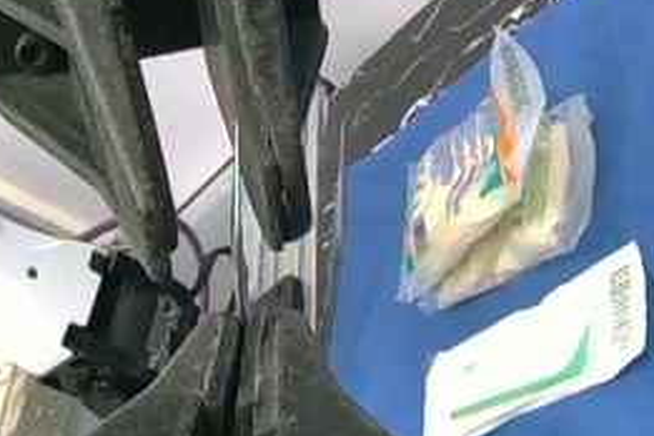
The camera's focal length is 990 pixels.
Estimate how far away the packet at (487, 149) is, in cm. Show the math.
Real size ≈ 12.9 cm
Opposite edges: (398, 292), (536, 71)
Apparent size = sqrt((536 - 398)^2 + (292 - 71)^2) = 261 px
Depth = focal length * real size / apparent size = 990 * 12.9 / 261 = 48.9 cm
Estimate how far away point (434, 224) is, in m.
0.471
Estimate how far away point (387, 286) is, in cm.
56.4
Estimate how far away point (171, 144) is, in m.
0.879
